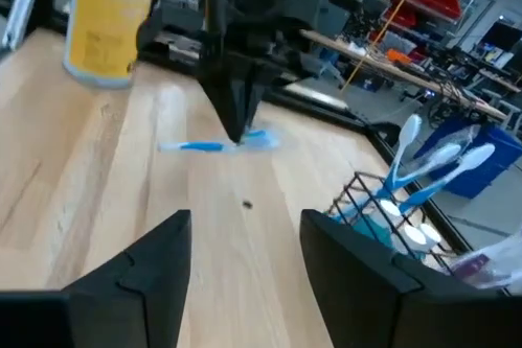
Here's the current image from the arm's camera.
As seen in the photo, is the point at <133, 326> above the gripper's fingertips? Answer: No
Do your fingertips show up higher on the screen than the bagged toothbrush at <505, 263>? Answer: Yes
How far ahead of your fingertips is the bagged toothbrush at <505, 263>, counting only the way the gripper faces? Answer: 14 centimeters
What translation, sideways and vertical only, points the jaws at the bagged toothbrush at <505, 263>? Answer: Right: 23 centimeters, down: 12 centimeters
